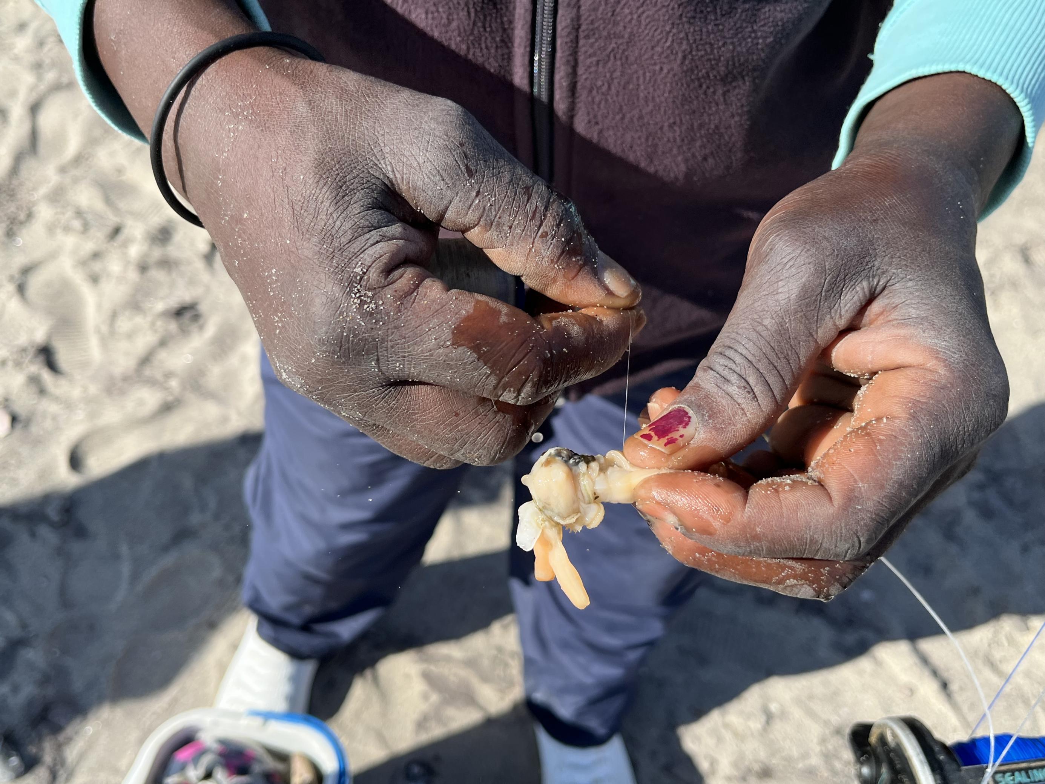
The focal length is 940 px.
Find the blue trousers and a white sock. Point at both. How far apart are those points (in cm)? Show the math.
Blue trousers: pixel (391, 521), depth ≈ 72.3 cm
White sock: pixel (266, 677), depth ≈ 87.0 cm
Gap across the image ≈ 21.3 cm
Depth gap = 87.0 - 72.3 = 14.7 cm
Total distance = √(gap across the image² + depth gap²) = √(21.3² + 14.7²) = 25.9 cm
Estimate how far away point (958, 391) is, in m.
0.43
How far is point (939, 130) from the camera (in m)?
0.50
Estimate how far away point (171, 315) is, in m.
1.14
